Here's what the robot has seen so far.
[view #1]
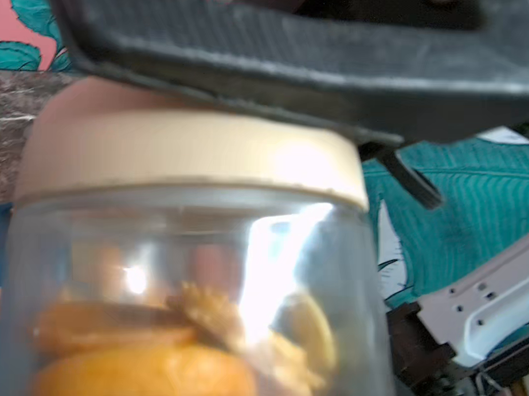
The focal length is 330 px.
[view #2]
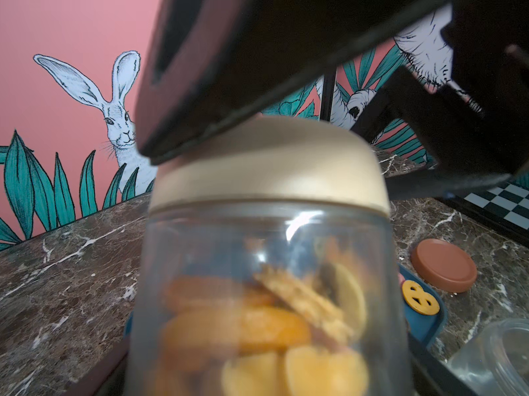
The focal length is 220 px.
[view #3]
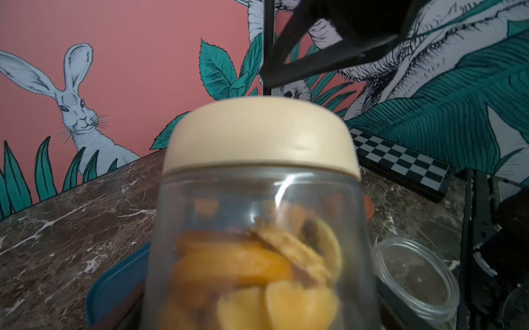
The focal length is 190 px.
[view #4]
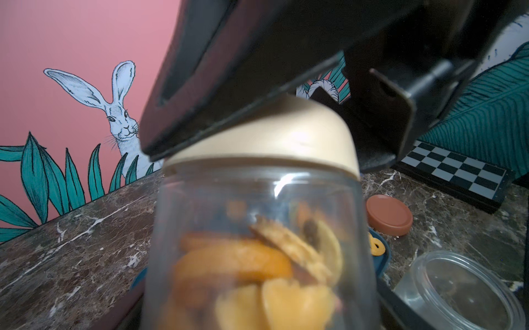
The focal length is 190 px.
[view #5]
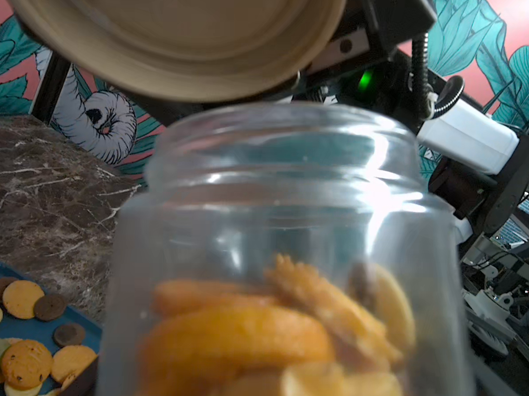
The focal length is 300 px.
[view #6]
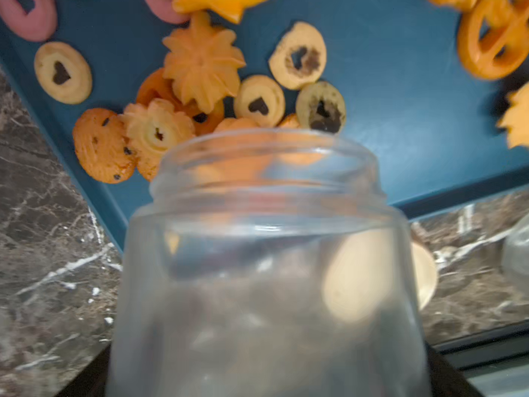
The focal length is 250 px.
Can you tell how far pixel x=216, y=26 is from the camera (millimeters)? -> 130 millimeters
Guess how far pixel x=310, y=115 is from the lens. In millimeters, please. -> 141 millimeters
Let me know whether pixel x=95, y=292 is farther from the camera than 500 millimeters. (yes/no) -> No
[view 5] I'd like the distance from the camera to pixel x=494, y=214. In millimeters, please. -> 342 millimeters
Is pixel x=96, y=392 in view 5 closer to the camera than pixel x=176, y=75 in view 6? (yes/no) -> Yes
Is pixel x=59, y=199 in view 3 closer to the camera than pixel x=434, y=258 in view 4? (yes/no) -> No
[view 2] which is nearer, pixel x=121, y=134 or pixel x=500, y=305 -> Pixel x=500, y=305
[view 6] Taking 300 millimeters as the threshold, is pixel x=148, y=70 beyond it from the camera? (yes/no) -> No
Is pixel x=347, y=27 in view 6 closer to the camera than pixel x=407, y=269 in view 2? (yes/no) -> Yes
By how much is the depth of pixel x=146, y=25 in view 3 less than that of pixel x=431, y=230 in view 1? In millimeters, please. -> 221 millimeters
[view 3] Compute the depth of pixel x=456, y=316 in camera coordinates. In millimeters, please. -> 261 millimeters
